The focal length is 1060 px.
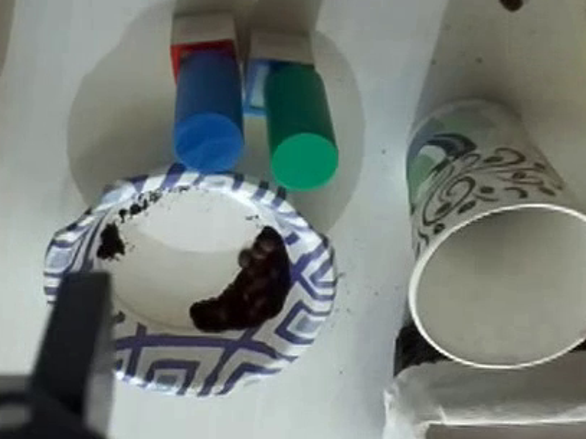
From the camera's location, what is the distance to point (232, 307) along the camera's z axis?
23.03 inches

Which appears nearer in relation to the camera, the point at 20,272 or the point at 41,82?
the point at 41,82

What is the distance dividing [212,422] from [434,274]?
22.9 cm

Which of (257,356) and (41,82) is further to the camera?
(257,356)

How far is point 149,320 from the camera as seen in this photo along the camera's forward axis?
586mm

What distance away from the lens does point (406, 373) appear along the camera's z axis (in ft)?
1.797

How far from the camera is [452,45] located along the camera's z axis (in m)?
0.512

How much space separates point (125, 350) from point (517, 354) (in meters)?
0.214

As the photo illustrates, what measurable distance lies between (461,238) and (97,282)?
35.6 cm

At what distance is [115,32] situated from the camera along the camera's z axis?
496 mm

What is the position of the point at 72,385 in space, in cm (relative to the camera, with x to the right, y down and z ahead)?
(-2.7, 2.0, 12.6)

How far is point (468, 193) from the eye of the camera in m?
0.447

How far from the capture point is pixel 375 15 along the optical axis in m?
0.500

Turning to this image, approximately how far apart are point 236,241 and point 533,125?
163 millimetres

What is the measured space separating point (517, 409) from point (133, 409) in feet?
0.776

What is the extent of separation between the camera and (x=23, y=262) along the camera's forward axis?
0.572m

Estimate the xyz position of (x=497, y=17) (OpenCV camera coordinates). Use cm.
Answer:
(9.4, -9.5, 50.4)

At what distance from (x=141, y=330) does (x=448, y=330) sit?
0.190 m

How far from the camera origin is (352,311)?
60.1 cm

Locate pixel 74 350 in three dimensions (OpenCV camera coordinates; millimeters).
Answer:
(-28, 17, 133)
